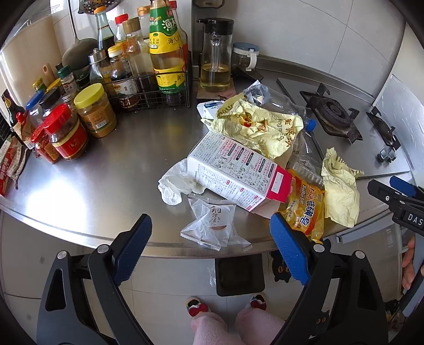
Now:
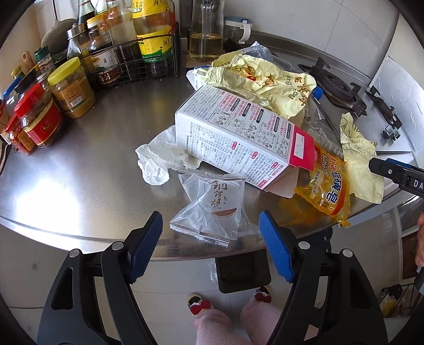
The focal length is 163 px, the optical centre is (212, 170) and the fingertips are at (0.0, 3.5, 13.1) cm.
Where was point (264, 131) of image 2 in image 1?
[250, 172]
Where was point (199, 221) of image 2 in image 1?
[200, 232]
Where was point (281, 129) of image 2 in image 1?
[264, 169]
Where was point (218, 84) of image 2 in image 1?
[219, 133]
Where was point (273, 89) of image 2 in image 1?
[264, 134]
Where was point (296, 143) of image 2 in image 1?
[275, 181]
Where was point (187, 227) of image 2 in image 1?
[192, 235]
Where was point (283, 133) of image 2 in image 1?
[265, 173]
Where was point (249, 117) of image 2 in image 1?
[241, 160]
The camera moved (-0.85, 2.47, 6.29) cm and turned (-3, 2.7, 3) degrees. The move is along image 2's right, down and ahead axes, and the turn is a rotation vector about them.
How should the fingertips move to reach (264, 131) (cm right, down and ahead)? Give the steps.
In image 1: (250, 172)
Lens distortion: small
With the camera's turn undone = (250, 172) rotated by (3, -2.7, -3) degrees = (242, 162)
Disparity in y = 162 - 131 = 31 px
Pixels from centre = 162 - 170 = -8 px
Depth = (focal length * move down - pixels from centre * move ahead) / disparity = (163 * 2.47 - (-8) * 6.29) / 31 = (402.61 - (-50.32)) / 31 = 452.93 / 31 = 14.6 cm
Right of the camera ≈ 5.0 cm
Down from the camera ≈ -3.7 cm
Offset = (right, down, depth) - fingertips = (5.0, -3.7, 14.6) - (0.0, 3.5, 13.1) = (5.0, -7.2, 1.5) cm
Would the fingertips close on that exact spot? no
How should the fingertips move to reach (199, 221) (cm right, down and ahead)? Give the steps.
In image 1: (200, 232)
Lens distortion: small
With the camera's turn undone = (200, 232) rotated by (3, -2.7, -3) degrees = (196, 223)
Disparity in x = 196 - 199 = -3 px, too small to triangulate
Depth ≈ 13.2 cm
Right of the camera ≈ -1.1 cm
Down from the camera ≈ 4.3 cm
Offset = (right, down, depth) - fingertips = (-1.1, 4.3, 13.2) - (0.0, 3.5, 13.1) = (-1.1, 0.8, 0.1) cm
Would the fingertips close on that exact spot? yes
